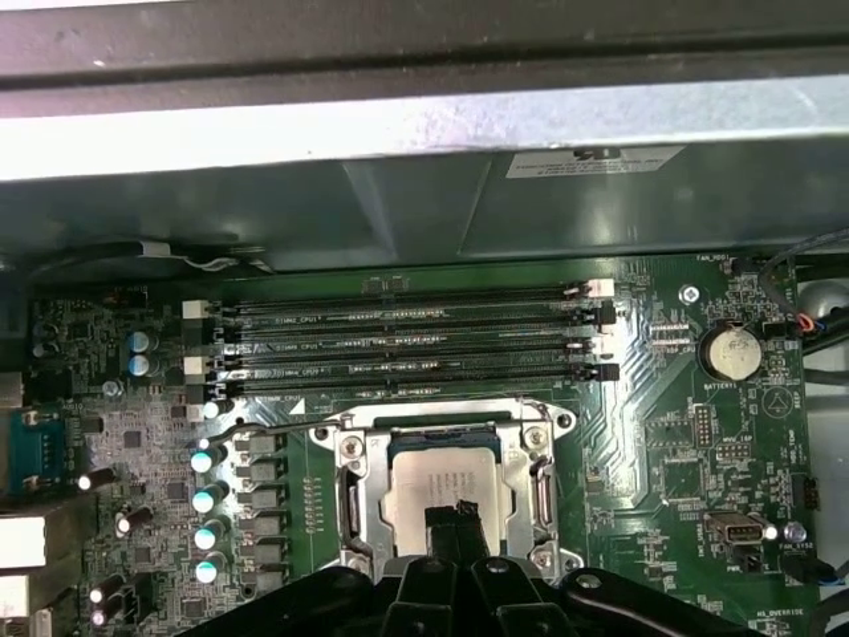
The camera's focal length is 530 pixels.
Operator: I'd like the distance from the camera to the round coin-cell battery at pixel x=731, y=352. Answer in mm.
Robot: That's 199 millimeters.
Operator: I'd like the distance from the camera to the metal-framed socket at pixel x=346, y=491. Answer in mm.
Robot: That's 201 millimeters.
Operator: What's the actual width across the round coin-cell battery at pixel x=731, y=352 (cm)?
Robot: Something like 2.2 centimeters.
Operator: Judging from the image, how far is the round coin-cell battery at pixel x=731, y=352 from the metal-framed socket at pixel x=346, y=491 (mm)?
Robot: Roughly 156 millimeters in a straight line.
